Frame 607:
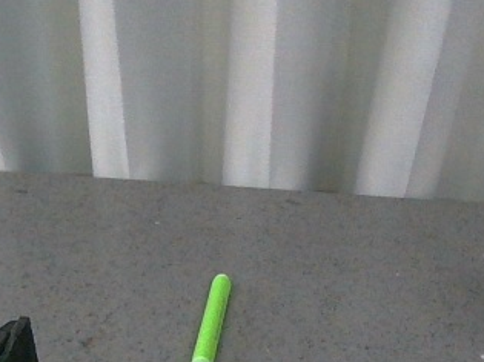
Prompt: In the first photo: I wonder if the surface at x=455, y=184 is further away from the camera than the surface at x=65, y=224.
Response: yes

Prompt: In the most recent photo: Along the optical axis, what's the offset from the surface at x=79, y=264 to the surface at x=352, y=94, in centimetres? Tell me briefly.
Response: 11.4 centimetres behind.

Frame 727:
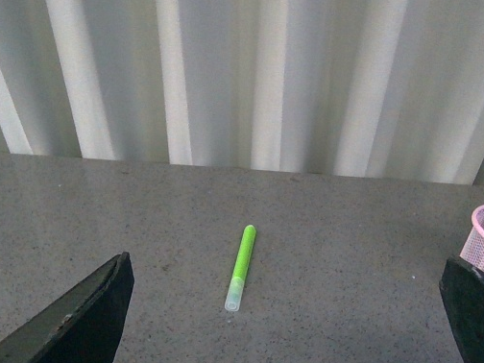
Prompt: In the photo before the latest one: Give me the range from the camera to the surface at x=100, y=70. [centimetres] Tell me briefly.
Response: 61.1 centimetres from the camera.

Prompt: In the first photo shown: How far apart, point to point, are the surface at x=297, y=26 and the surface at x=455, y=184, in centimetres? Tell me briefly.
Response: Around 27.0 centimetres, point to point.

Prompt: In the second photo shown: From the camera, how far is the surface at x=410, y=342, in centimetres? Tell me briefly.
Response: About 37.5 centimetres from the camera.

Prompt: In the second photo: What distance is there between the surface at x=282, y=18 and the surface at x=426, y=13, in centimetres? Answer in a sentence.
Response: It comes to 20.5 centimetres.

